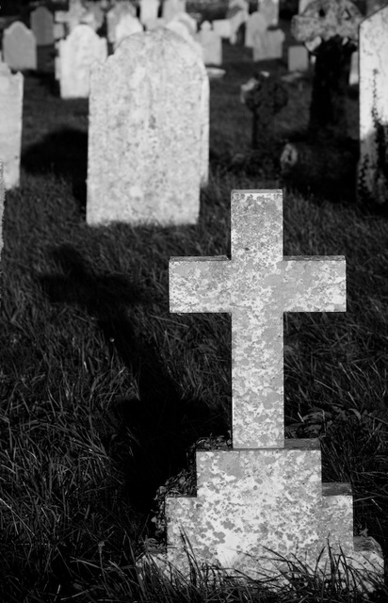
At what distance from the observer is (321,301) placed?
263 cm

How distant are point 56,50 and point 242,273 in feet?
66.0

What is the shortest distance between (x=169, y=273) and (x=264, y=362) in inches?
13.9

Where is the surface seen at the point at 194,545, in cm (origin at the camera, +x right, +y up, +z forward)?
(0, -67, 265)

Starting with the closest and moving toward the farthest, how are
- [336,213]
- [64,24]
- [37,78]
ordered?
[336,213]
[37,78]
[64,24]

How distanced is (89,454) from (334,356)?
1256 mm

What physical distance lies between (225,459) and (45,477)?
746 millimetres

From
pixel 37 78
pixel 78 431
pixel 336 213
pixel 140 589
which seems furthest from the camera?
pixel 37 78

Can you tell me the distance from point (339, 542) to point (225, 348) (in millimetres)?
1577

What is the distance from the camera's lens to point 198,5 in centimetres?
3206

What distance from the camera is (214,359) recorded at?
158 inches

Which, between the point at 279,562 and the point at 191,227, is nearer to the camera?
the point at 279,562

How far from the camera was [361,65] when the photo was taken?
22.4 feet

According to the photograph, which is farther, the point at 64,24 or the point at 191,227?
the point at 64,24

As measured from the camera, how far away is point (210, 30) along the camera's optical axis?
2036cm

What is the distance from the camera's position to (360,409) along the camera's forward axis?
11.5 feet

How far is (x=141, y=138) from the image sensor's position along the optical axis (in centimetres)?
681

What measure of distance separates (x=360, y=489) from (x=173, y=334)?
1.49 m

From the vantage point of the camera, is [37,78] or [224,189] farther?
[37,78]

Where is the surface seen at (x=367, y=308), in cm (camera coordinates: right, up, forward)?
(79, -3, 440)

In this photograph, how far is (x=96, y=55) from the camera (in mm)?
16031

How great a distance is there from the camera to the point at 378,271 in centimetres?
496

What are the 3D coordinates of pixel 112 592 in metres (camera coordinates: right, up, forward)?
(-0.21, -0.75, 2.50)
